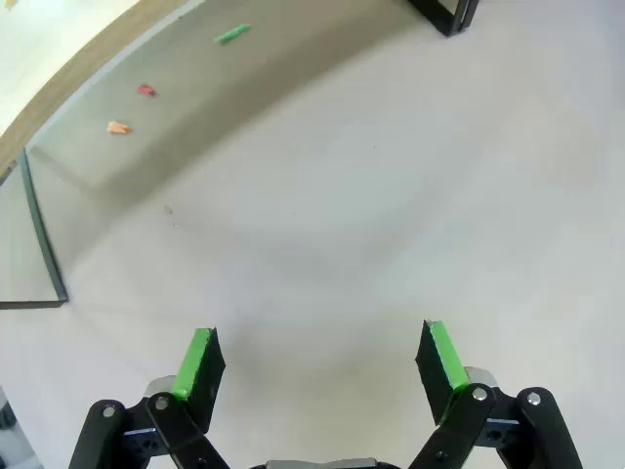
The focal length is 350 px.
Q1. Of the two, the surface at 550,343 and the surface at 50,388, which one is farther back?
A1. surface at 50,388

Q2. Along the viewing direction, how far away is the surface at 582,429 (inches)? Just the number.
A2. 8.0

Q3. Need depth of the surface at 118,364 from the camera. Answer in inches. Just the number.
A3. 9.9

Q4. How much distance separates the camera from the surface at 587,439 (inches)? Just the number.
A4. 8.0

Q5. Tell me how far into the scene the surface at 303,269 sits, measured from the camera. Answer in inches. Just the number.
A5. 9.5

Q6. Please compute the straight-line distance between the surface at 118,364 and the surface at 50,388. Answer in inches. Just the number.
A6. 4.2

